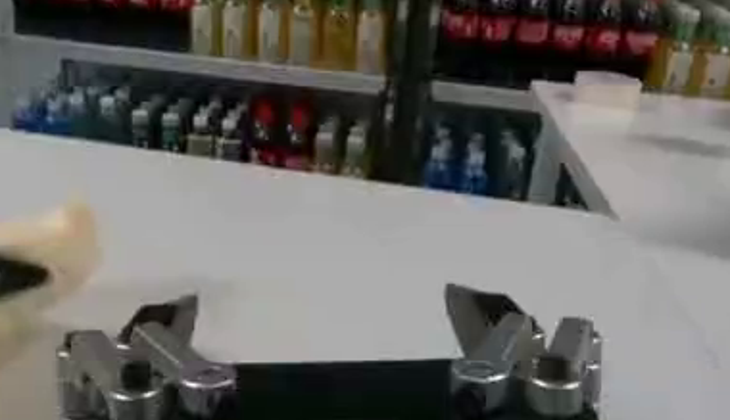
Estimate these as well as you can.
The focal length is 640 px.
(1) what is distance between the surface at x=569, y=35 and the surface at x=596, y=173
Solution: ~25.3 inches
(2) Camera distance of the surface at x=187, y=112?
Solution: ~58.4 inches
(3) Tell me the distance between the surface at x=344, y=309 and the surface at x=623, y=81.
Solution: ~31.6 inches
(4) Depth-wise, how much farther is the surface at x=623, y=81 than the surface at x=344, y=309?
Solution: ~24.4 inches
(5) Checking: how far is the surface at x=596, y=173 from my camera right now?
Solution: ~29.2 inches
(6) In this picture, how far from the camera is the surface at x=584, y=302?
Solution: ~18.9 inches
(7) Estimate, in the real 3D scene, the distance from the surface at x=187, y=112 to the surface at x=385, y=70.
Solution: ~19.5 inches
